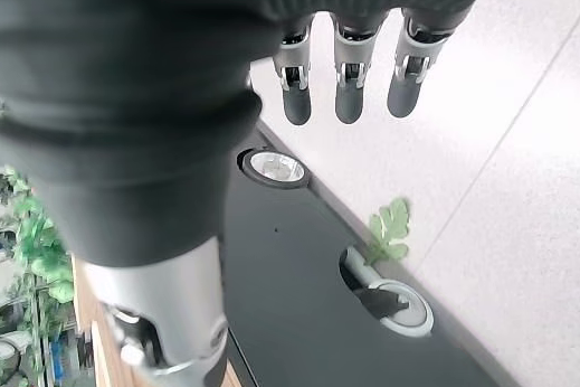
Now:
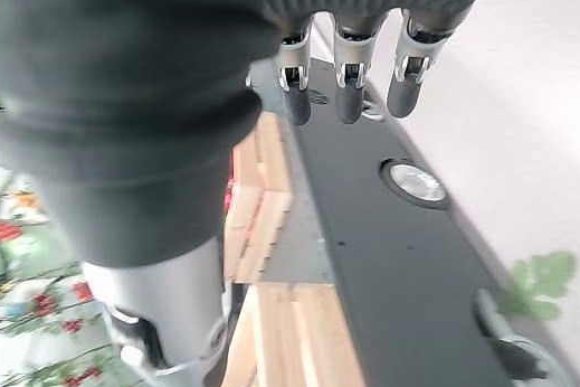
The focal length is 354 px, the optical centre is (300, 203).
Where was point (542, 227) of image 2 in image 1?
[381, 182]
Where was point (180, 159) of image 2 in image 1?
on the gripper
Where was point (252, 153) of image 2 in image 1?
hidden
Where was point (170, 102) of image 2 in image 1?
on the gripper
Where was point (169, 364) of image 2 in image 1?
on the gripper
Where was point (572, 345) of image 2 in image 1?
[423, 273]
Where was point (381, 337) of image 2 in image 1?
[262, 320]
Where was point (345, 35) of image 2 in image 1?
on the gripper
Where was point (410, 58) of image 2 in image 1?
on the gripper
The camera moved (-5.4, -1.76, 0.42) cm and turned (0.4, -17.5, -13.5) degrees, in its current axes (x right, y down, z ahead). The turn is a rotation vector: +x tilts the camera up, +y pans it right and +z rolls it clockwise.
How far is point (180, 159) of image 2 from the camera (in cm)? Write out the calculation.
In image 1: it moves with the camera, so can't triangulate
Depth ≈ 5.8 cm
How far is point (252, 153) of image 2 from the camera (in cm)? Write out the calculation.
In image 1: hidden, so can't triangulate
Depth ≈ 92.9 cm
